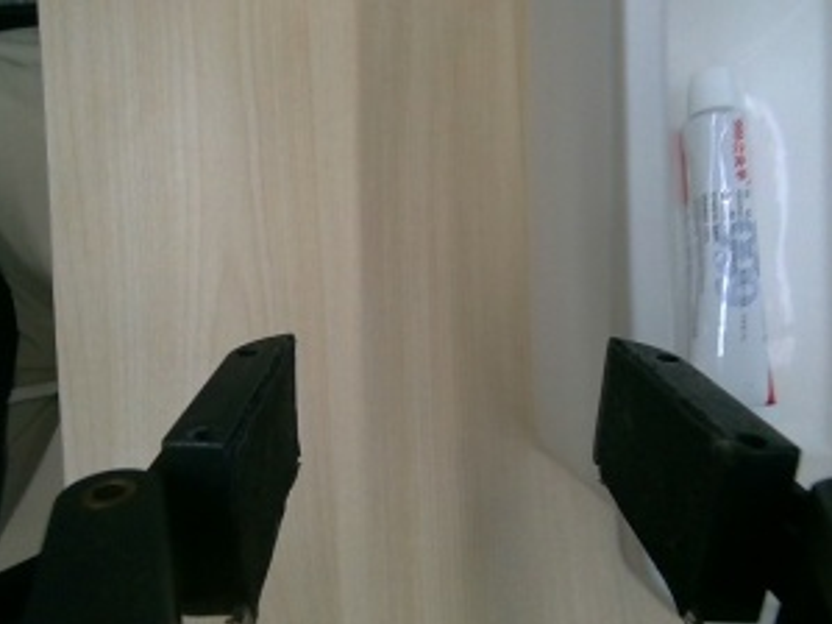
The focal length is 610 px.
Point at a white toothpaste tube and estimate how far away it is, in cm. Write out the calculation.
Pixel: (727, 349)
Opposite edges: (691, 241), (755, 235)
Size in the image = √((755 − 691)² + (241 − 235)²) = 64 px
Physical size ≈ 2.4 cm
Depth = focal length × physical size ÷ size in the image = 610 × 2.4 ÷ 64 = 22.9 cm
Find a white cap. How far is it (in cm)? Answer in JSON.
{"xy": [710, 87], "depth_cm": 23.7}
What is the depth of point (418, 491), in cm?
23.9
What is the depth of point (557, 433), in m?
0.216
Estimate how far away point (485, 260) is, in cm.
23.9
